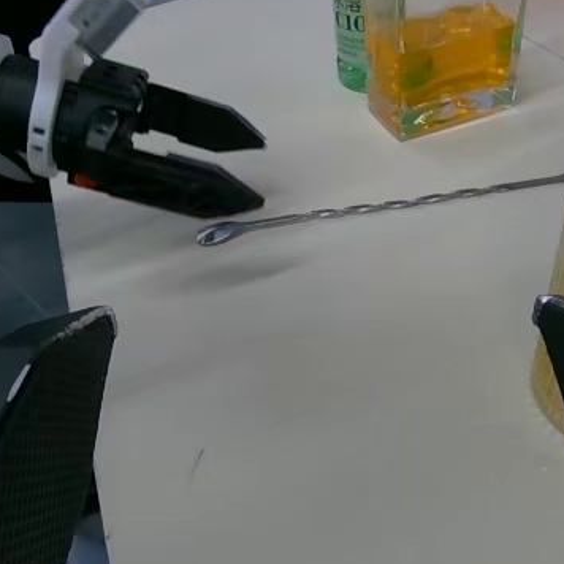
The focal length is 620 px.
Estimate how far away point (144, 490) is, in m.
0.260
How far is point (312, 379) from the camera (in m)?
0.289
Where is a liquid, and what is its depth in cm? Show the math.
Location: (442, 67)
Opposite edges: (369, 79), (513, 62)
Apparent span = sqrt((513 - 369)^2 + (79 - 62)^2) = 145 px
Actual span: about 9.4 cm
Distance from the camera = focal length * actual span / apparent span = 620 * 9.4 / 145 = 40.2 cm
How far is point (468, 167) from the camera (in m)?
0.390
